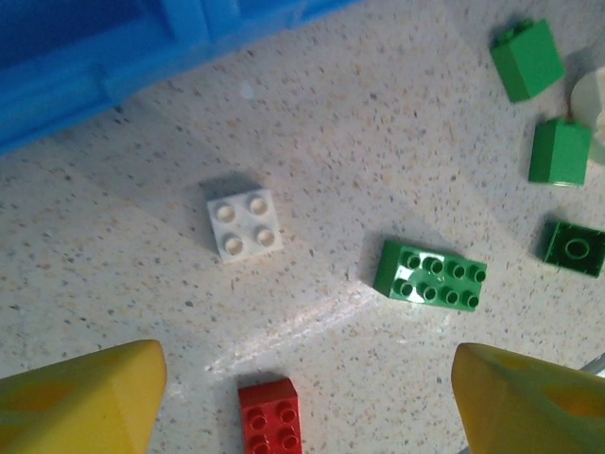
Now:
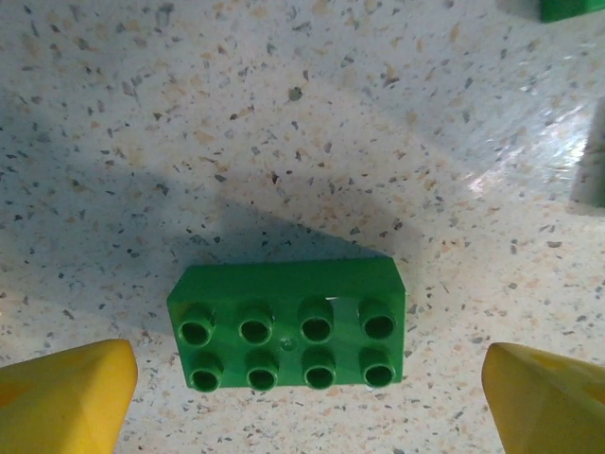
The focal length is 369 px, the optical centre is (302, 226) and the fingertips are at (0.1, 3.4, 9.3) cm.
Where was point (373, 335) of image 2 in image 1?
[477, 280]
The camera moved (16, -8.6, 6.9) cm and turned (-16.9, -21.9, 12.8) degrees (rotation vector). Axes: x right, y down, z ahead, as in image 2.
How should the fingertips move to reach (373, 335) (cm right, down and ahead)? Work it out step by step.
In image 1: (477, 280)
Lens distortion: small
Without the rotation = (477, 280) rotated by (16.9, 21.9, -12.8) degrees = (705, 94)
Disparity in x = 705 - 373 = 332 px
Pixels from centre = 705 - 302 = 403 px
Depth = (focal length × move right - pixels from centre × move ahead) / disparity = (369 × 16 - 403 × 6.9) / 332 = (5904 - 2780.7) / 332 = 3123.3 / 332 = 9.4 cm
Right of the camera = (x - centre x) × depth / focal length = (373 - 302) × 9.4 / 369 = 1.8 cm
Down from the camera = (y - centre y) × depth / focal length = (335 - 226) × 9.4 / 369 = 2.8 cm
From the fingertips = (right, down, depth) - fingertips = (1.8, 2.8, 9.4) - (0.1, 3.4, 9.3) = (1.7, -0.6, 0.1) cm
Is that point where the fingertips would close? yes
